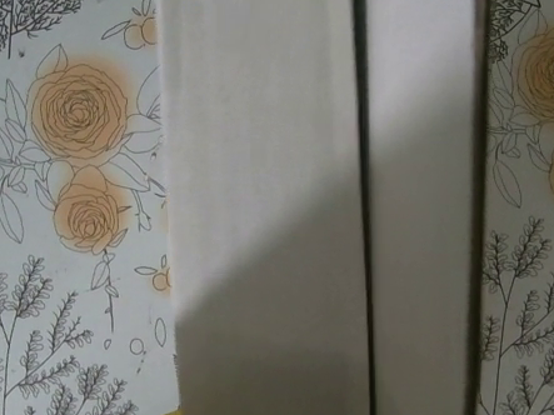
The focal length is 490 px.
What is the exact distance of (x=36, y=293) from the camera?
192 mm

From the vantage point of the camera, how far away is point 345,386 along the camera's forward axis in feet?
0.195

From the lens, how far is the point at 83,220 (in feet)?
0.635

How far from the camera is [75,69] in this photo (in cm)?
19.6

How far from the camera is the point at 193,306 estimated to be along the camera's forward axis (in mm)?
62

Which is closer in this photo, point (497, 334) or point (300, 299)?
point (300, 299)

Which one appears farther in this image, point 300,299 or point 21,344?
point 21,344

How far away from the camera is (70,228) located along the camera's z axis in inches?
7.61

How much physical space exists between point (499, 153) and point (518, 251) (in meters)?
0.041

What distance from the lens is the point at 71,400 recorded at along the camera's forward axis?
0.191 metres

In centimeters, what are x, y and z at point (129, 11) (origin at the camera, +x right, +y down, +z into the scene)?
(-5.8, -7.7, 19.7)

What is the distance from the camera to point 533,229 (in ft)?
0.650

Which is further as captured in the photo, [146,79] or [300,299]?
[146,79]

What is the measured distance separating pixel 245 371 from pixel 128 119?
6.12 inches

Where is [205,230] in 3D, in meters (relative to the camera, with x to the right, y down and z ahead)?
(-0.009, 0.003, 0.061)

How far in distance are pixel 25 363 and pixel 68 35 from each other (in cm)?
13.2

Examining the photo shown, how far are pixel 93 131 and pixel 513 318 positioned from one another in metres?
0.185

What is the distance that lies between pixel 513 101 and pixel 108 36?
0.164 metres

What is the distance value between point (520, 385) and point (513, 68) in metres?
0.130

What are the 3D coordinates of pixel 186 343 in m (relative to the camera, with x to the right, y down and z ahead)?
(-0.012, 0.018, 0.062)

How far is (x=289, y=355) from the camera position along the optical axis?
60 millimetres
